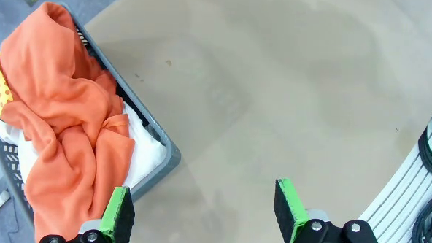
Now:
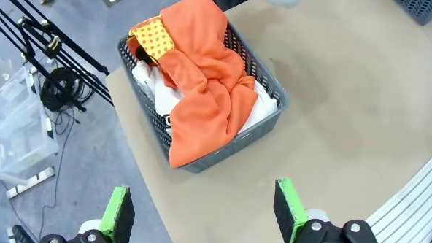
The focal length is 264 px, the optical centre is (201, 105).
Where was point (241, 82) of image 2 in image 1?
[108, 125]
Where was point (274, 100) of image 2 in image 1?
[159, 143]
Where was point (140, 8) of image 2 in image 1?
[61, 0]
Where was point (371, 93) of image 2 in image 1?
[314, 89]
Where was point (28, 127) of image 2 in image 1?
out of view
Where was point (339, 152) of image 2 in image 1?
[274, 180]
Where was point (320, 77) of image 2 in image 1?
[239, 77]
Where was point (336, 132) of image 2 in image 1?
[268, 153]
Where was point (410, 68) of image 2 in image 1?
[368, 42]
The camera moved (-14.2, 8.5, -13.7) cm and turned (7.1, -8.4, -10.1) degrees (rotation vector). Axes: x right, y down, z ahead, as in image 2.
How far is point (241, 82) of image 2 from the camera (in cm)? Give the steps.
In image 1: (108, 125)
Lens distortion: too large to triangulate
Depth by eye ≈ 44.8 cm
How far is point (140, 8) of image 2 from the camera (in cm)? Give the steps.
In image 1: (61, 0)
Lens distortion: too large to triangulate
Depth by eye ≈ 197.0 cm
